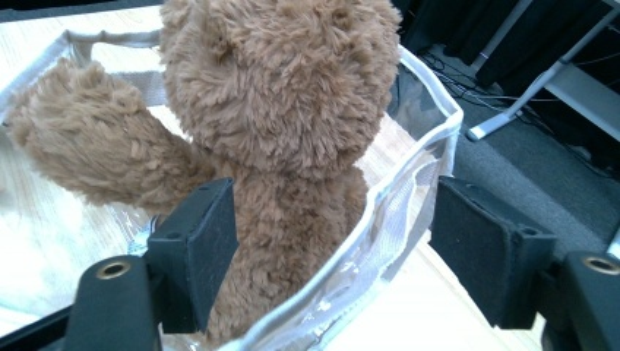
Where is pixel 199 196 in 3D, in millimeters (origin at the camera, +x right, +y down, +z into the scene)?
(-30, 6, 86)

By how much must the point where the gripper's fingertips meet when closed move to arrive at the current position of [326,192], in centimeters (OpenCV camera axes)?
(0.1, 0.3, 7.0)

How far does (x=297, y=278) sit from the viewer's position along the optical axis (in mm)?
184

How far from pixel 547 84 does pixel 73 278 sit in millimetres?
1943

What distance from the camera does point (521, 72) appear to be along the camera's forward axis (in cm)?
176.7

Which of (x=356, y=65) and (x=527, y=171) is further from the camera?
(x=527, y=171)

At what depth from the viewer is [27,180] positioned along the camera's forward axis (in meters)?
0.313

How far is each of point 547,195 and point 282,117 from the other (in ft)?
5.793

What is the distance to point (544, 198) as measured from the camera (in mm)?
1476

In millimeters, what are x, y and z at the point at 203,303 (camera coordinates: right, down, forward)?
(-24, 30, 73)

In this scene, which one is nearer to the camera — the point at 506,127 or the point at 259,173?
the point at 259,173

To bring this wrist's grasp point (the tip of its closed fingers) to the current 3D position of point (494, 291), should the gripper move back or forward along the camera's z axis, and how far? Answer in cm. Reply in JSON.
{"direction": "back", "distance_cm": 4.1}

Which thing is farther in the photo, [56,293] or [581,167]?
[581,167]

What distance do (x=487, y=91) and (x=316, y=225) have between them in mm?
2057

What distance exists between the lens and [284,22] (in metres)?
0.135

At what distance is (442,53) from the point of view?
201.4cm

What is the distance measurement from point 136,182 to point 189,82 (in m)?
0.055

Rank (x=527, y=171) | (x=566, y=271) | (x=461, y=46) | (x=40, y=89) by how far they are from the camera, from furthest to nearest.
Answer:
(x=461, y=46) > (x=527, y=171) > (x=40, y=89) > (x=566, y=271)

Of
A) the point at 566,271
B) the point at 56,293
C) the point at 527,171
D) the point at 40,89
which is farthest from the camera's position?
the point at 527,171

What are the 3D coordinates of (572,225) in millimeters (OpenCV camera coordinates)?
(1182, 228, 1417)

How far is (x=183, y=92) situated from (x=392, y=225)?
0.437ft

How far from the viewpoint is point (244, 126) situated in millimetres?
149

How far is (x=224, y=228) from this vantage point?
88 mm

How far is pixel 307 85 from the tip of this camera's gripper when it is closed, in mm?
53

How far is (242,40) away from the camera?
0.440 feet

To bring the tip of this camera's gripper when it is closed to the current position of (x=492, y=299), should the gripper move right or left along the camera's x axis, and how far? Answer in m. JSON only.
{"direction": "right", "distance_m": 0.033}

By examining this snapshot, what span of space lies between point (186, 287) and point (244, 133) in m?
0.094
